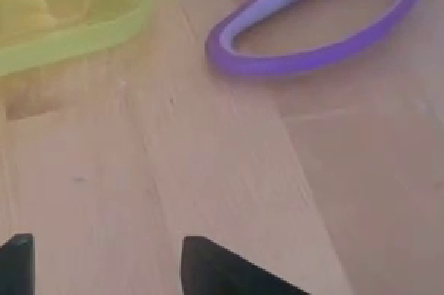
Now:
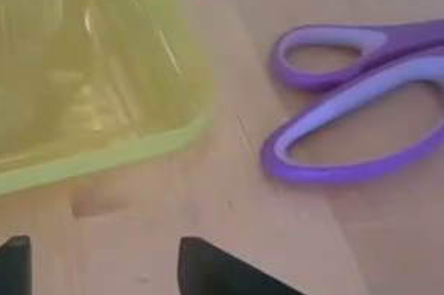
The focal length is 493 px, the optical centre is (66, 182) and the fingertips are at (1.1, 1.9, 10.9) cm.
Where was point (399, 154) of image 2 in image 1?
[347, 41]
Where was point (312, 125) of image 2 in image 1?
[260, 15]
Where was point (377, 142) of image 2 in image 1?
[325, 30]
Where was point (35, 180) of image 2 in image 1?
out of view
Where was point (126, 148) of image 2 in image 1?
[68, 40]
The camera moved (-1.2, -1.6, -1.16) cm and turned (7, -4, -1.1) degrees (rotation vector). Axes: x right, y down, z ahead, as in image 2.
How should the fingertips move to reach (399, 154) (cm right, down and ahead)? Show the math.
Match in image 1: (347, 41)
Lens distortion: small
With the camera's turn undone = (347, 41) rotated by (-7, 4, 1.1) degrees = (388, 105)
Shift in y = 105 - 154 = -49 px
Pixels from centre = 105 - 182 = -77 px
Depth = (focal length · move down - pixels from centre · move ahead) / shift = (493 · (-1.6) - (-77) · (-1.16)) / (-49) = (-788.8 - 89.32) / (-49) = -878.12 / (-49) = 17.9 cm
Right of the camera ≈ 12.3 cm
Down from the camera ≈ -1.0 cm
Offset = (right, down, depth) - fingertips = (12.3, -1.0, 17.9) - (1.1, 1.9, 10.9) = (11.2, -2.9, 7.0) cm
Between the fingers? no
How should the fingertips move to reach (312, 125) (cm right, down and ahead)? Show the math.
Match in image 1: (260, 15)
Lens distortion: small
With the camera's turn undone = (260, 15) rotated by (-7, 4, 1.1) degrees = (296, 80)
Shift in y = 80 - 125 = -45 px
Pixels from centre = 80 - 182 = -102 px
Depth = (focal length · move down - pixels from centre · move ahead) / shift = (493 · (-1.6) - (-102) · (-1.16)) / (-45) = (-788.8 - 118.32) / (-45) = -907.12 / (-45) = 20.2 cm
Right of the camera = (x - centre x) · depth / focal length = (312 - 66) · 20.2 / 493 = 10.1 cm
Down from the camera = (y - centre y) · depth / focal length = (125 - 182) · 20.2 / 493 = -2.3 cm
Offset = (right, down, depth) - fingertips = (10.1, -2.3, 20.2) - (1.1, 1.9, 10.9) = (9.0, -4.2, 9.3) cm
Between the fingers? no
